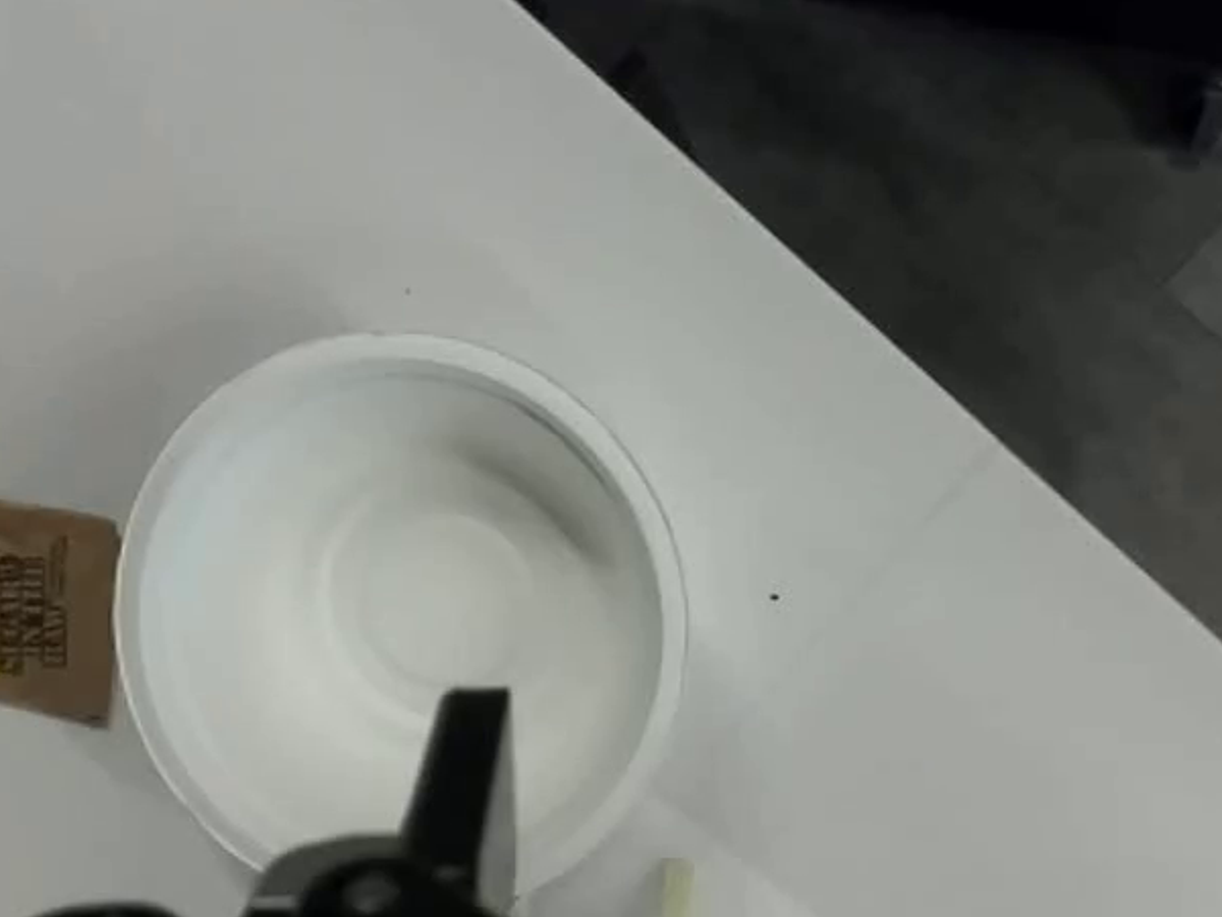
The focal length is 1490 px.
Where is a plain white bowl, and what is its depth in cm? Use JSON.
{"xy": [406, 589], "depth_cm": 44.8}
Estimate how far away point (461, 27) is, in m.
0.433
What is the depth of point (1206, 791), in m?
0.426
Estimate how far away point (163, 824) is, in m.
0.469
